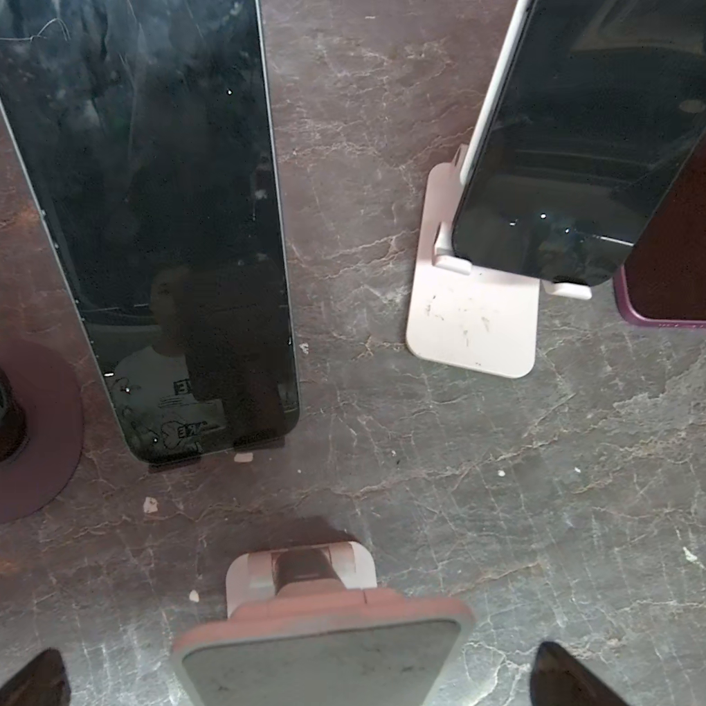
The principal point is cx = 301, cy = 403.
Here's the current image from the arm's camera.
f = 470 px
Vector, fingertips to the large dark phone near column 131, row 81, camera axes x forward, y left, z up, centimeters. (2.8, 4.4, 13.0)
